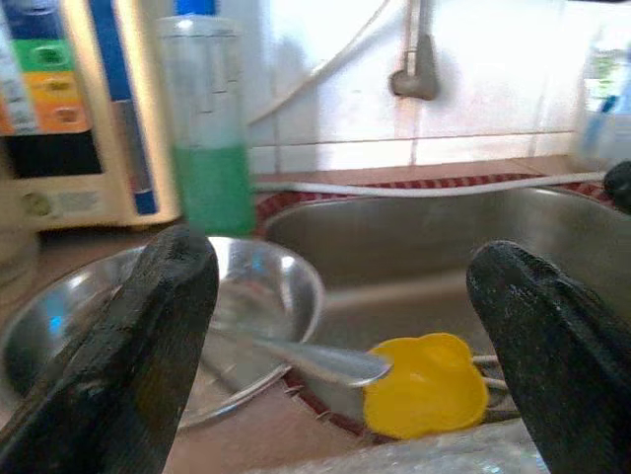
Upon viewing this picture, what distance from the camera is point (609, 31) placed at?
1.475ft

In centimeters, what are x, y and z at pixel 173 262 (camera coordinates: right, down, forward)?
(-3.1, 0.5, 8.3)

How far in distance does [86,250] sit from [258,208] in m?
0.162

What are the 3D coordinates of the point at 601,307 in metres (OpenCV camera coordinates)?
(0.049, 0.012, 0.069)

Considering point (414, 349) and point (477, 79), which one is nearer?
point (414, 349)

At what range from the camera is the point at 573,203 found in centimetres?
48.4

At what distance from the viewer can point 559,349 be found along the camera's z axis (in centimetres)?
6.8

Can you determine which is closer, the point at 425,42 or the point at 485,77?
the point at 425,42

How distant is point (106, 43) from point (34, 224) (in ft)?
0.489

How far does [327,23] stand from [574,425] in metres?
0.481

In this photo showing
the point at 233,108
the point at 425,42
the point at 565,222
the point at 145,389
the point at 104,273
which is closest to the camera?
the point at 145,389

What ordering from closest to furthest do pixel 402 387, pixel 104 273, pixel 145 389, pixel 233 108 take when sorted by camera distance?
pixel 145 389 < pixel 104 273 < pixel 233 108 < pixel 402 387

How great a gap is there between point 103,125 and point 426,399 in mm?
339

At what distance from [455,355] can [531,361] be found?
1.066 feet

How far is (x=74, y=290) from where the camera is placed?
0.228 m

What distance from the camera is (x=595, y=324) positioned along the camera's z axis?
0.213ft

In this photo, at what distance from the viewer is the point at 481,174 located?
1.724 feet

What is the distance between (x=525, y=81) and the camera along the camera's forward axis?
55.0 cm

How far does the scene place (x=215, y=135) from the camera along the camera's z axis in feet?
0.991

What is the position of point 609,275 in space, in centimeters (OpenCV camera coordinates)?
(33.4, 4.3, 45.3)

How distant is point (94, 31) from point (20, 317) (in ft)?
0.619

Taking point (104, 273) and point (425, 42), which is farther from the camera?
point (425, 42)

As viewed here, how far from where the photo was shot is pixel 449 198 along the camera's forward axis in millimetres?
485
